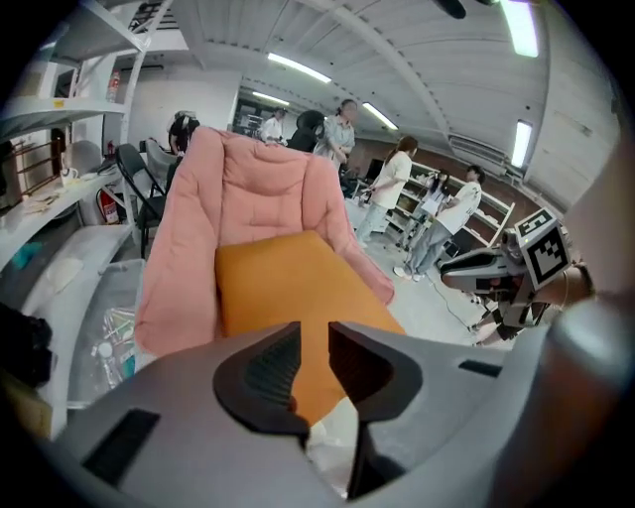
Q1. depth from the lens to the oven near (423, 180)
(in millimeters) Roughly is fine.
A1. This image doesn't seem to have an oven in it.

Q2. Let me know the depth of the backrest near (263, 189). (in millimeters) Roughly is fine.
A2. It's 576 millimetres away.

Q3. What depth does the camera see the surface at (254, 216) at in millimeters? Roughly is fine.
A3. Looks like 567 millimetres.

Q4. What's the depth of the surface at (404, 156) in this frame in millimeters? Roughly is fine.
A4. Roughly 1399 millimetres from the viewpoint.

